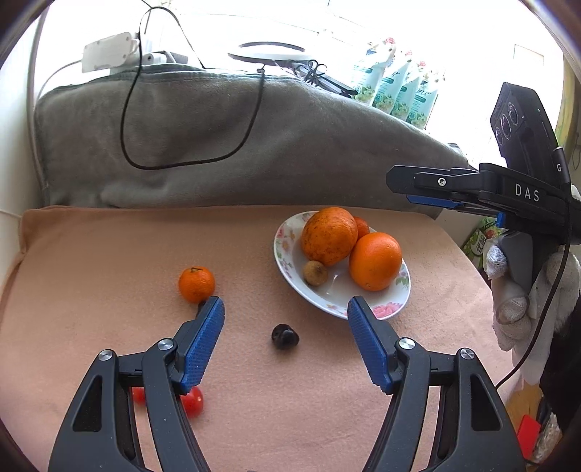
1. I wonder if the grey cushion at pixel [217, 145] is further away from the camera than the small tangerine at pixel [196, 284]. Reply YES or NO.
YES
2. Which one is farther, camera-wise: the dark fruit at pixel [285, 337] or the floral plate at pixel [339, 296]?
floral plate
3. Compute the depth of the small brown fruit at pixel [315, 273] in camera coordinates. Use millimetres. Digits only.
233
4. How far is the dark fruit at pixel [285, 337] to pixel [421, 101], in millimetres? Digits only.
639
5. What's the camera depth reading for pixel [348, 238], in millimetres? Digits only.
234
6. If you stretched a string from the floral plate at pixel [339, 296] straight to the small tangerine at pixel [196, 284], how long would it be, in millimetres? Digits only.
152
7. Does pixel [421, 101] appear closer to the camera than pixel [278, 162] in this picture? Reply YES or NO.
NO
